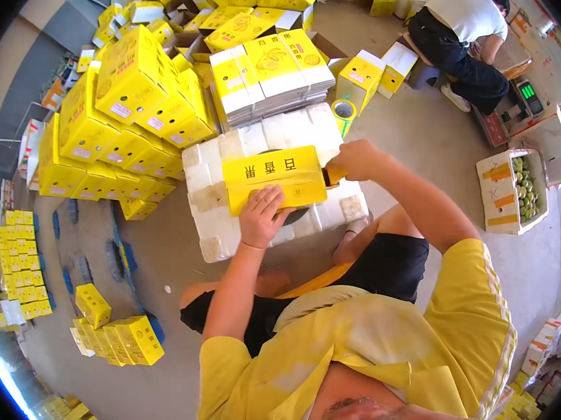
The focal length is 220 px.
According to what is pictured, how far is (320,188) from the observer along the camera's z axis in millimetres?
506

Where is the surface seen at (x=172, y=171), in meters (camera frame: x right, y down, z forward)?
(-0.476, -0.169, 0.850)

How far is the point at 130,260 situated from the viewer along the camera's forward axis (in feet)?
3.385

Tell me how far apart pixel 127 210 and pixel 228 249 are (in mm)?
628

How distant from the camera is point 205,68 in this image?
87.2 centimetres

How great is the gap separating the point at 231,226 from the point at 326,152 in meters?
0.397

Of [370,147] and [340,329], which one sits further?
[370,147]

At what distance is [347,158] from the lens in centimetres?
45.1

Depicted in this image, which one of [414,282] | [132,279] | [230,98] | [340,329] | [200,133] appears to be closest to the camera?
[340,329]

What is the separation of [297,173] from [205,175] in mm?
364

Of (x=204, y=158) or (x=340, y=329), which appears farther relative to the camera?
(x=204, y=158)

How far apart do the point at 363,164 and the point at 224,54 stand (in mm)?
639

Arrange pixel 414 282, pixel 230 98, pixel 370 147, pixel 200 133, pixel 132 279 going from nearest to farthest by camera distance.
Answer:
pixel 370 147 → pixel 414 282 → pixel 230 98 → pixel 200 133 → pixel 132 279

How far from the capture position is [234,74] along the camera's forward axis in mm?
606

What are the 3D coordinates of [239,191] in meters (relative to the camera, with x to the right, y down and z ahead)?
(-0.102, -0.045, 0.524)

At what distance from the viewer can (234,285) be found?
44.2cm

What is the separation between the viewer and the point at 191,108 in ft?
1.841

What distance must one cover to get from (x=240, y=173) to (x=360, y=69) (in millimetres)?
682

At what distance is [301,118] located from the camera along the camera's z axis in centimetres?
69.2

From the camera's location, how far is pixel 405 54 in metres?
0.714

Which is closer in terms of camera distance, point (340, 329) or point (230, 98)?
point (340, 329)

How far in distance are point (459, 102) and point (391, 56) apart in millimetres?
532

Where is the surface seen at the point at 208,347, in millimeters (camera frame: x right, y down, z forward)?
(-135, 256, 324)
